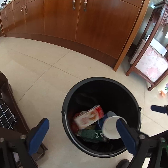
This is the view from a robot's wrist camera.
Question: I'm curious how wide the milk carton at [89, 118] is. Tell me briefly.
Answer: About 0.054 metres across.

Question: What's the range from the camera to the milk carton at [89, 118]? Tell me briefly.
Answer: Approximately 0.325 metres.

